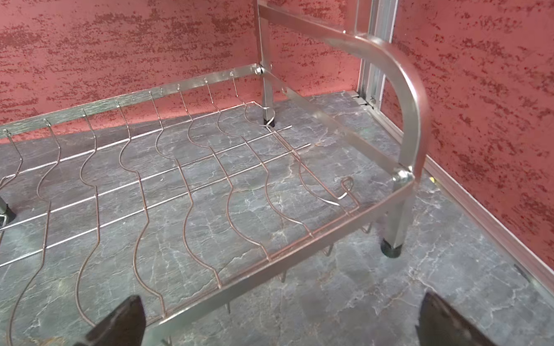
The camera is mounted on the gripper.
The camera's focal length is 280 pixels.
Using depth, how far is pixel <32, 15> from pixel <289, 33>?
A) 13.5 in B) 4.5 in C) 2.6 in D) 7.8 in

A

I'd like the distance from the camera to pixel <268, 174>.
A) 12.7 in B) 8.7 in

A

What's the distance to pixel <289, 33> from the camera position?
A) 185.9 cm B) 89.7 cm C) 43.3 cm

C

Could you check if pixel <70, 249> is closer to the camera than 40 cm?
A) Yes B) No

A

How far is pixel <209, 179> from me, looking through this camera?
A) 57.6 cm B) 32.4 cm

B

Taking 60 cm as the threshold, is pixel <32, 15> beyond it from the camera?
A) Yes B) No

B

